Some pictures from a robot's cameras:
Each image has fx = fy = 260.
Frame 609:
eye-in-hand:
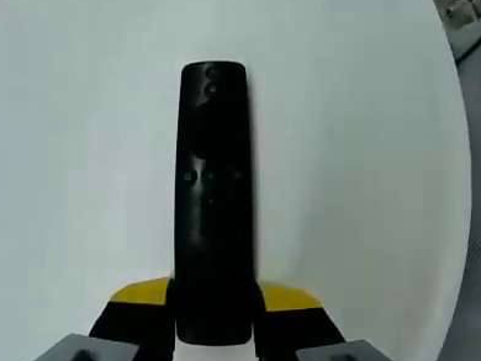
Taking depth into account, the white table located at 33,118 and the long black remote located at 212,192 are fifteen centimetres apart.
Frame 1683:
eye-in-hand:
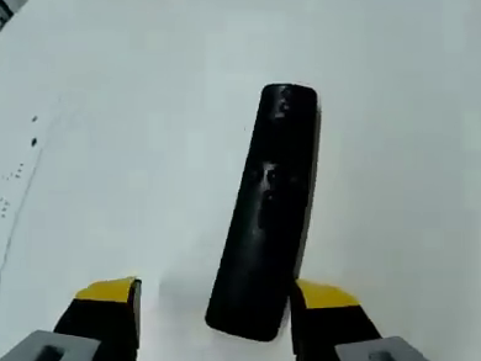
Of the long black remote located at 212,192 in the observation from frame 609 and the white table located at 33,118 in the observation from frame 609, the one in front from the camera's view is the long black remote.
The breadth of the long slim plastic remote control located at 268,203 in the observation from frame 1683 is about four centimetres.
